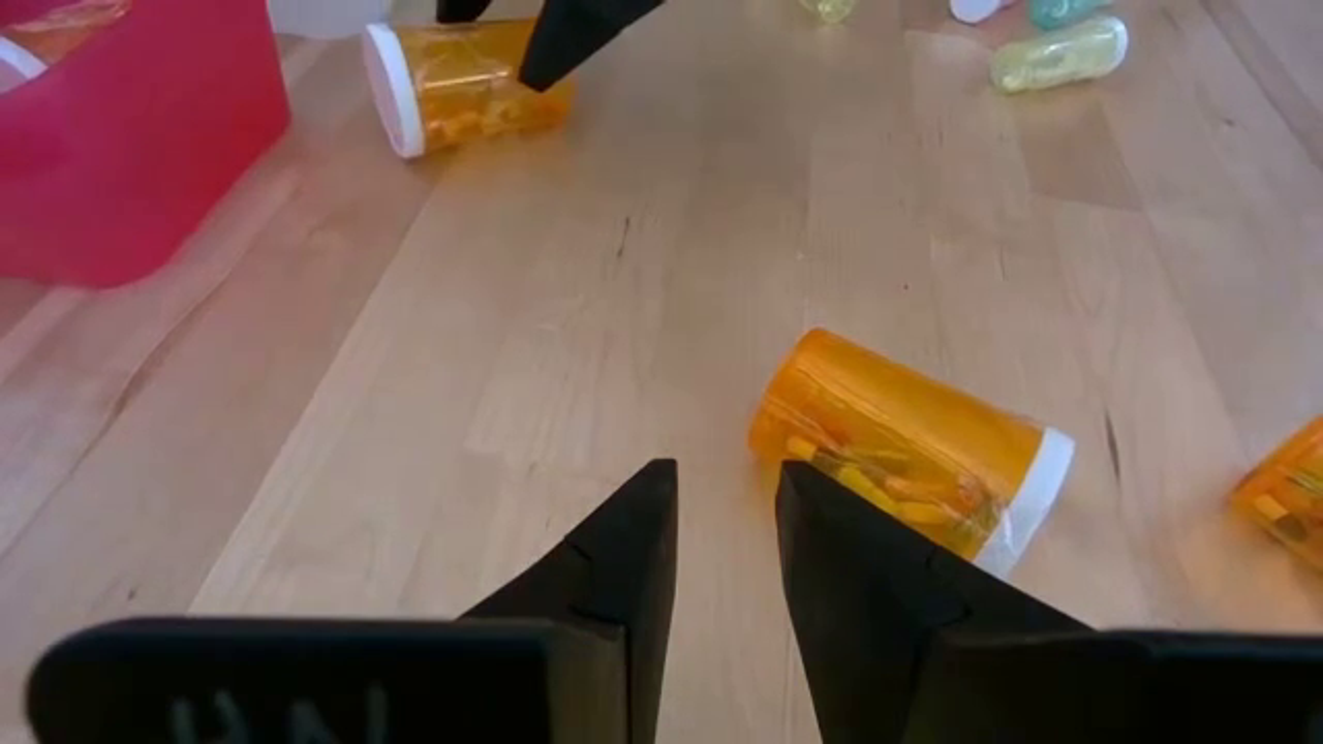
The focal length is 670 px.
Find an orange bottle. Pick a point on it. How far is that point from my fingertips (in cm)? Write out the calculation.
Where the fingertips would meet: pixel (729, 495), depth ~ 11.0 cm
Orange bottle: pixel (954, 463), depth ~ 15.0 cm
Forward = object depth - fingertip depth = 15.0 - 11.0 = 4.0 cm
Right of the fingertips ~ 5.4 cm
Down from the fingertips ~ 0.0 cm
Straight-line distance = sqrt(forward**2 + right**2 + down**2) = sqrt(4.0**2 + 5.4**2 + 0.0**2) = 6.7 cm
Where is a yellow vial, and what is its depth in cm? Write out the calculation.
Position in the image: (1078, 52)
Edge pixels: (993, 79), (1128, 38)
Apparent size = sqrt((1128 - 993)**2 + (79 - 38)**2) = 141 px
Real size ~ 6.2 cm
Distance = focal length * real size / apparent size = 670 * 6.2 / 141 = 29.5 cm
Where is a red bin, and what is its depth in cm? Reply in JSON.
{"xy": [149, 116], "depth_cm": 18.5}
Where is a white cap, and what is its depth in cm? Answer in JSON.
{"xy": [383, 52], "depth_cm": 22.5}
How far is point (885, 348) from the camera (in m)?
0.210
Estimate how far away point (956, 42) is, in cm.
33.4
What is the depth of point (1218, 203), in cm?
27.0
